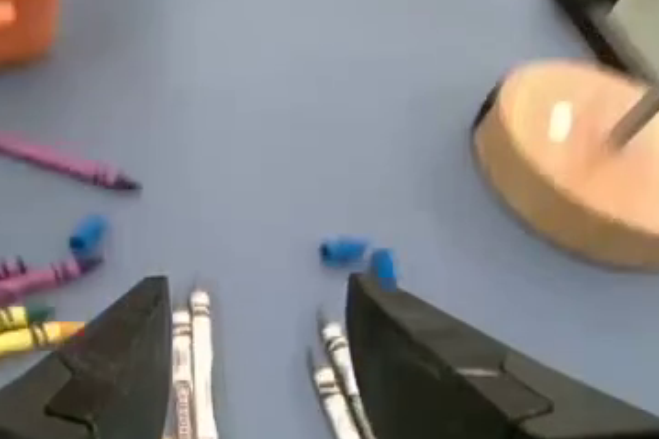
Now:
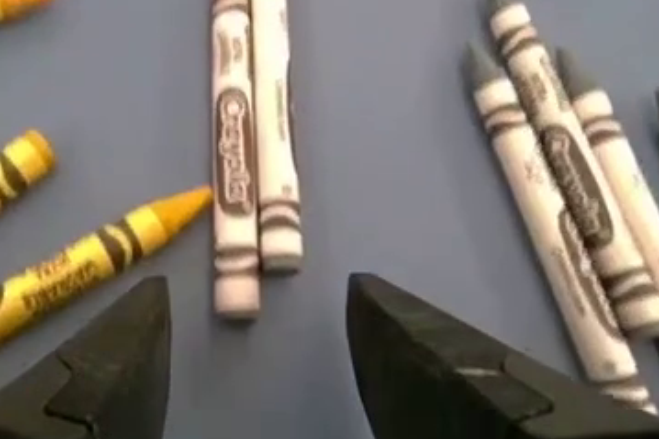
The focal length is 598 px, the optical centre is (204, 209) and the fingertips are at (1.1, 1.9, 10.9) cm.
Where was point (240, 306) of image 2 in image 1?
out of view
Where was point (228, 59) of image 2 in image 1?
[179, 363]
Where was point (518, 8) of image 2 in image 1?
[335, 325]
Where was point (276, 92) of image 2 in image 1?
[205, 380]
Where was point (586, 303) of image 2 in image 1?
out of view
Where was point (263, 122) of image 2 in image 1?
[199, 397]
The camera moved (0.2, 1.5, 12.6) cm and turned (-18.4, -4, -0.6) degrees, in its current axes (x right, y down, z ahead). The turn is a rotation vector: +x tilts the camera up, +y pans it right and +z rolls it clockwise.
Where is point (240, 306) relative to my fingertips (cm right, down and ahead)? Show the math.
Match in image 1: out of view, so can't triangulate
Depth by eye: about 11.2 cm
Right of the camera = (x - centre x) * depth / focal length = (240 - 204) * 11.2 / 598 = 0.7 cm
Down from the camera = (y - centre y) * depth / focal length = (306 - 209) * 11.2 / 598 = 1.8 cm
Offset = (right, down, depth) - fingertips = (0.7, 1.8, 11.2) - (1.1, 1.9, 10.9) = (-0.4, -0.1, 0.3) cm
Between the fingers? yes
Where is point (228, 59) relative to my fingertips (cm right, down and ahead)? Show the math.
Match in image 1: (179, 363)
Lens distortion: small
Without the rotation = (179, 363) rotated by (18.4, 4, 0.6) degrees = (221, 167)
Parallax in y = 167 - 59 = 108 px
Pixels from centre = 167 - 209 = -42 px
Depth = (focal length * move down - pixels from centre * move ahead) / parallax = (598 * 1.5 - (-42) * 12.6) / 108 = (897 - (-529.2)) / 108 = 1426.2 / 108 = 13.2 cm
Right of the camera = (x - centre x) * depth / focal length = (228 - 204) * 13.2 / 598 = 0.5 cm
Down from the camera = (y - centre y) * depth / focal length = (59 - 209) * 13.2 / 598 = -3.3 cm
Offset = (right, down, depth) - fingertips = (0.5, -3.3, 13.2) - (1.1, 1.9, 10.9) = (-0.6, -5.2, 2.3) cm
Between the fingers? no
